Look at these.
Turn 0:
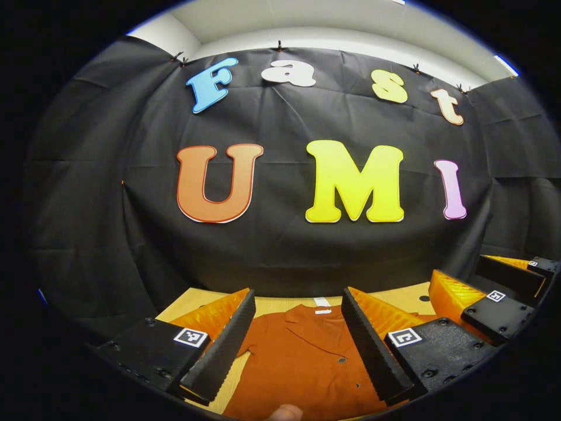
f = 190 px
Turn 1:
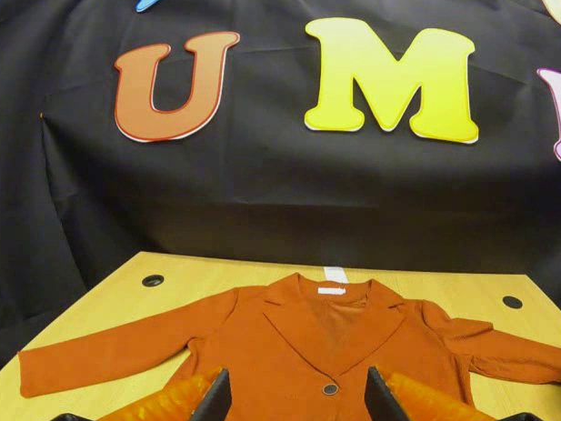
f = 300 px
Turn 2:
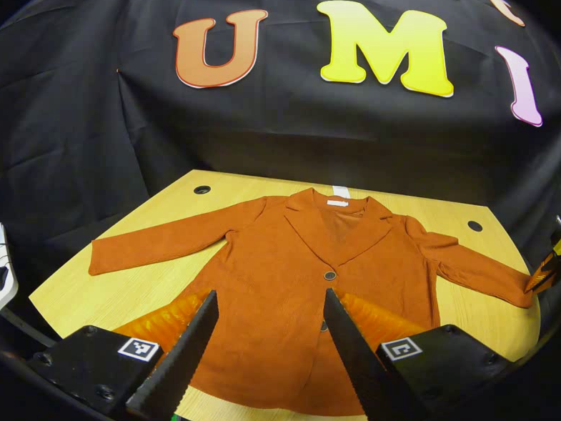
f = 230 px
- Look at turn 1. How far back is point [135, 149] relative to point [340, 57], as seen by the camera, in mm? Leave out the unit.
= 118
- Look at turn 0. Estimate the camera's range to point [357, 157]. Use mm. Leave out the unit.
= 584
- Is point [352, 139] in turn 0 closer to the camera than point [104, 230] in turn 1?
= yes
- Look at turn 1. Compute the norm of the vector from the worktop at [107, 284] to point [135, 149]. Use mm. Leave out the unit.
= 366
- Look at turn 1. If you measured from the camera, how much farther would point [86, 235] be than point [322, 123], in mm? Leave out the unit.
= 182
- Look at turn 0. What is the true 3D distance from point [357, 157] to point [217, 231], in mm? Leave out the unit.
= 558
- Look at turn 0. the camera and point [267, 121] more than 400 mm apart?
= yes
